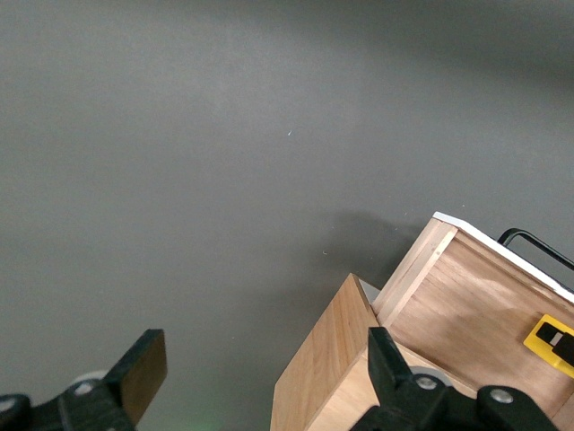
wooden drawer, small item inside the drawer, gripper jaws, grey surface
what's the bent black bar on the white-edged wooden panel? It's a handle.
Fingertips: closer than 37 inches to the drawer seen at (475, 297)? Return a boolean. True
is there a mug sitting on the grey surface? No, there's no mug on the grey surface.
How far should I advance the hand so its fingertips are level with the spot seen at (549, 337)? 10.4 inches.
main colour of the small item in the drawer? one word Yellow
